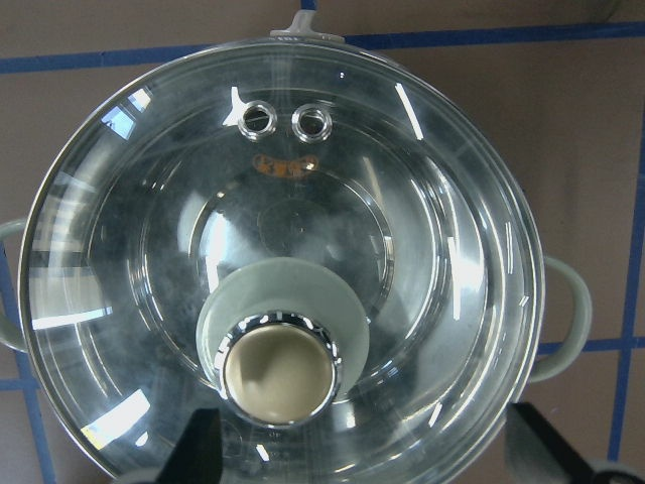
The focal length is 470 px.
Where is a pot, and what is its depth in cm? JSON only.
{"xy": [278, 237], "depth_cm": 29.4}
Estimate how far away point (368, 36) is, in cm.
31.7
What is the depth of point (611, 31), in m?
0.320
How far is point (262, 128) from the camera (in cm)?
22.0
